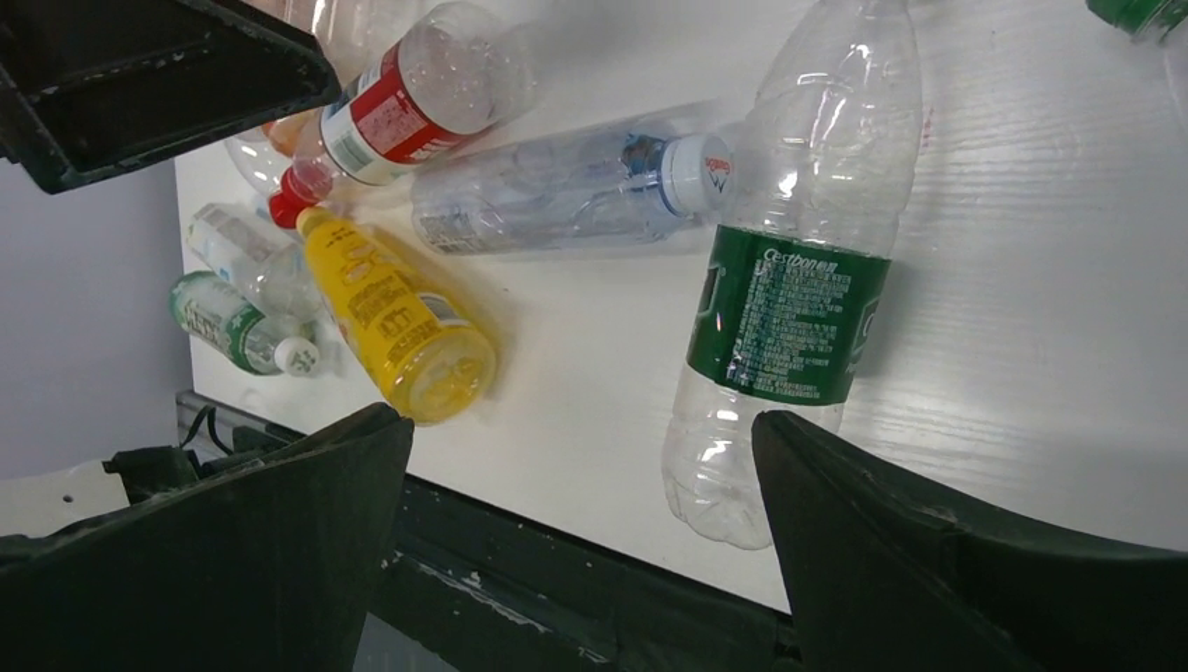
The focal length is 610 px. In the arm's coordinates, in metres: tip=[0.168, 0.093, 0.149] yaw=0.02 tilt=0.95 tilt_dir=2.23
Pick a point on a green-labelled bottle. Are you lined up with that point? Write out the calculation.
Green-labelled bottle: at (792, 315)
Going straight down, the gripper lands at: (734, 356)
Offset right in the picture: about 0.017 m
Offset up in the picture: about 0.016 m
Picture right, in the arm's axes = (cos(yaw), sin(yaw)) = (cos(0.02), sin(0.02)) = (1.000, 0.020)
Picture up, in the arm's axes = (-sin(yaw), cos(yaw)) = (-0.020, 1.000)
Move = offset right * picture right + offset up * picture up = 0.017 * (1.000, 0.020) + 0.016 * (-0.020, 1.000) = (0.017, 0.016) m
New position = tip + move = (0.168, 0.093) + (0.017, 0.016) = (0.185, 0.109) m
Length of the move = sqrt(0.017^2 + 0.016^2) = 0.023 m
Lined up (within 0.02 m)? 0.023 >= 0.02, so no
